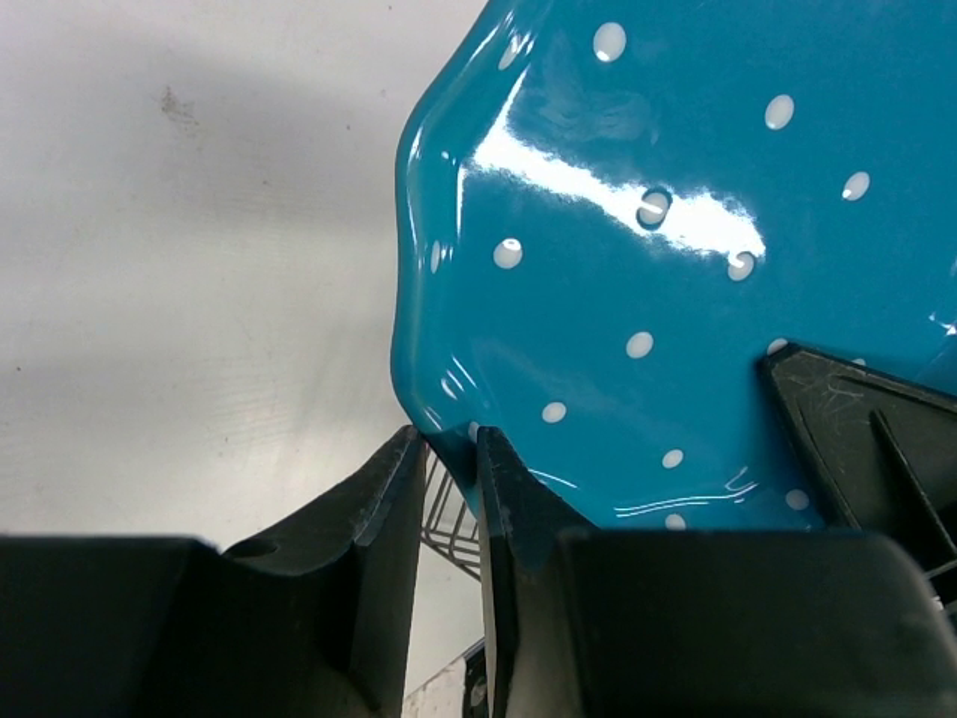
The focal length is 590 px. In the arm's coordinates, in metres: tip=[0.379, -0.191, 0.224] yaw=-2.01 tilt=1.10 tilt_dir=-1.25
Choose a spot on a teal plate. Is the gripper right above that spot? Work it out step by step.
Teal plate: at (649, 193)
Where the gripper would land: (451, 435)
Gap right in the picture ~ 0.036 m
Gap up in the picture ~ 0.060 m
Picture right, in the arm's axes = (cos(yaw), sin(yaw)) = (cos(-2.01), sin(-2.01)) = (-0.425, -0.905)
Picture up, in the arm's axes = (-sin(yaw), cos(yaw)) = (0.905, -0.425)
Move = gap right * picture right + gap up * picture up = 0.036 * (-0.425, -0.905) + 0.060 * (0.905, -0.425) = (0.039, -0.058) m
Target = tip + move = (0.379, -0.191) + (0.039, -0.058) = (0.418, -0.249) m
Distance to move = sqrt(0.039**2 + (-0.058)**2) = 0.070 m
Lined up (within 0.02 m)? 0.070 >= 0.02, so no
